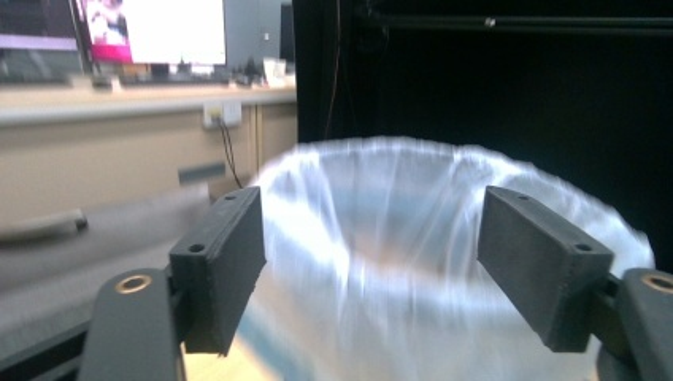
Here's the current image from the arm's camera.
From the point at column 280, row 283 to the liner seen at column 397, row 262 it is 0.2 metres.
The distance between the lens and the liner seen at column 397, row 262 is 0.4 metres.
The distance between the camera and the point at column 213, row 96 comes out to 1.4 metres.
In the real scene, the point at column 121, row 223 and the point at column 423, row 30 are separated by 1.7 metres, point to point.
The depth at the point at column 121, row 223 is 1.8 metres.
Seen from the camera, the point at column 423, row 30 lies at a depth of 1.2 metres.
